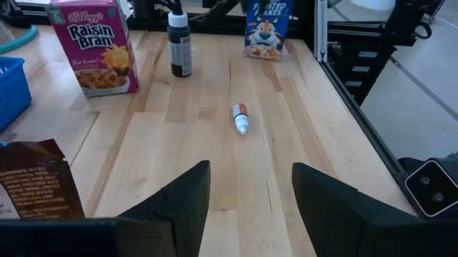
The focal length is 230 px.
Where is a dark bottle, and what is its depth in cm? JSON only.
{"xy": [179, 44], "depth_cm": 34.9}
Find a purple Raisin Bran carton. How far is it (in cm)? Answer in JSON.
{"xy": [96, 46], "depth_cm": 28.7}
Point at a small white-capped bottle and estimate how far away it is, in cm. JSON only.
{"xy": [241, 118], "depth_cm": 29.9}
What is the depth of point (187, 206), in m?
0.070
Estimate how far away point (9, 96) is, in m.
0.272
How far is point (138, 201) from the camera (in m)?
0.223
